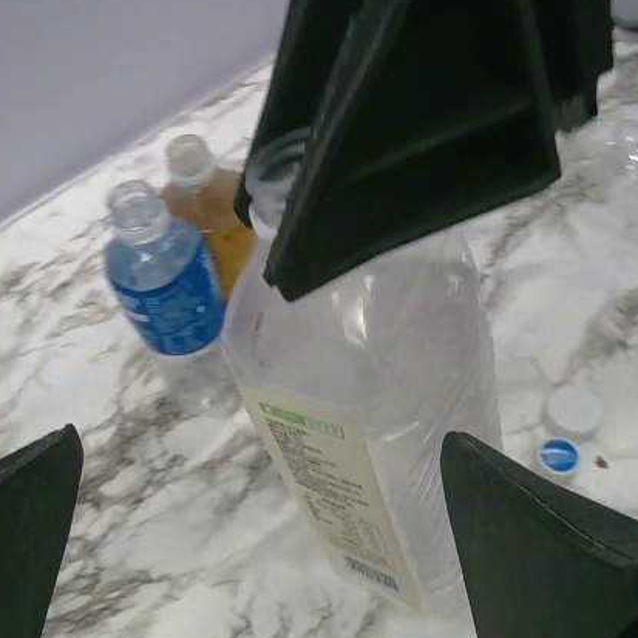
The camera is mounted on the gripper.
Input: Using only one horizontal arrow key, which one, right or left, walks a crosshair from the blue-labelled bottle at pixel column 156, row 260 onto the white cap at pixel column 572, row 414?
Output: Right.
Input: To bring the blue-labelled bottle at pixel column 156, row 260 to the middle of the view, should the viewport pan right or left?
Output: Left.
Input: Which of the blue-labelled bottle at pixel column 156, row 260 or the white cap at pixel column 572, row 414 survives longer if the picture is cropped upward from its bottom?
Output: The blue-labelled bottle.
